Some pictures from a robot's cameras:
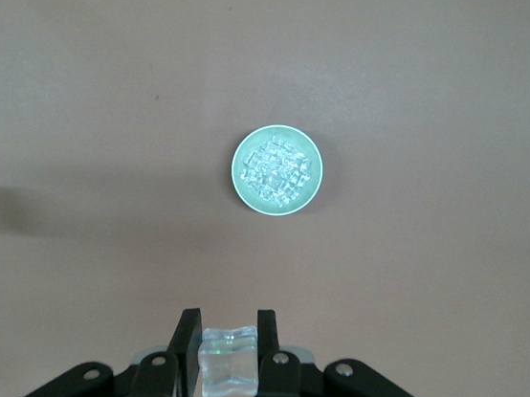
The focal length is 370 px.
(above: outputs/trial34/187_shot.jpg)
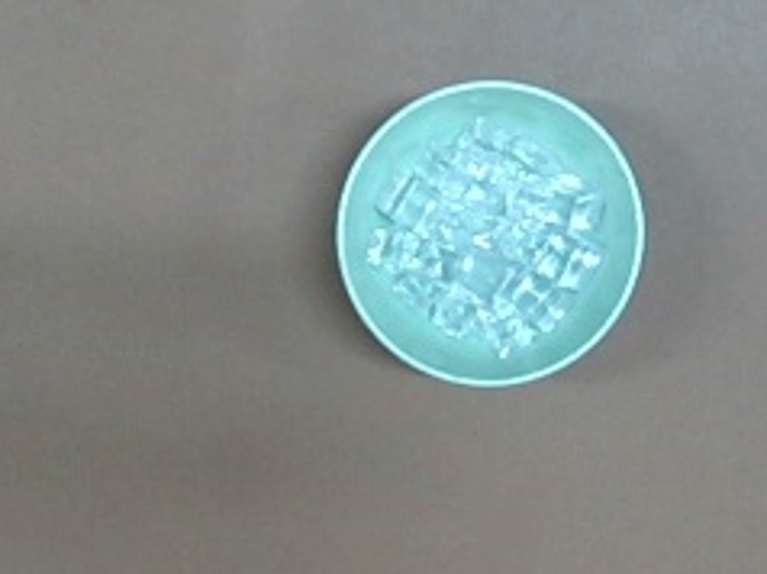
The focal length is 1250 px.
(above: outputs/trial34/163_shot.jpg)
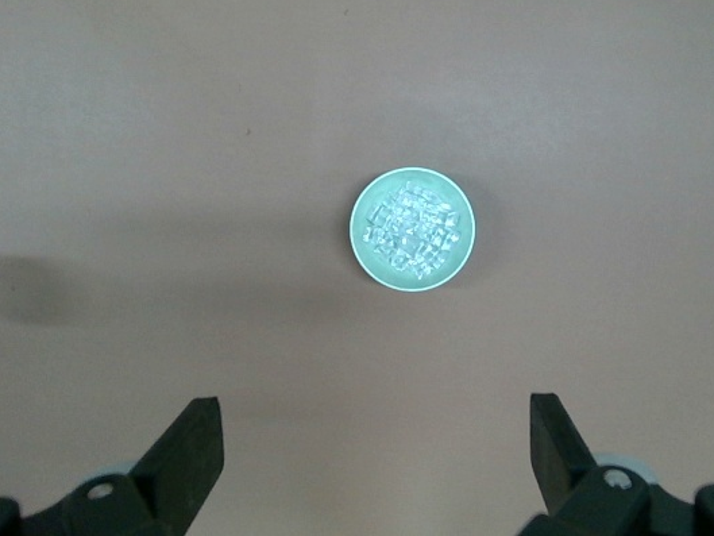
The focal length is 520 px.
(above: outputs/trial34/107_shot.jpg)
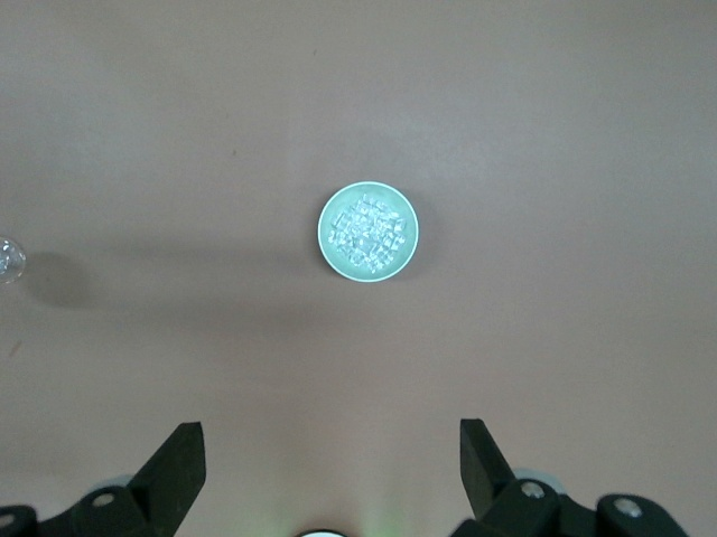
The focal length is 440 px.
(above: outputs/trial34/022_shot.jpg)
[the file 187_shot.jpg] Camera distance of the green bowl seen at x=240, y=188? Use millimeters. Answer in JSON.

{"value_mm": 573}

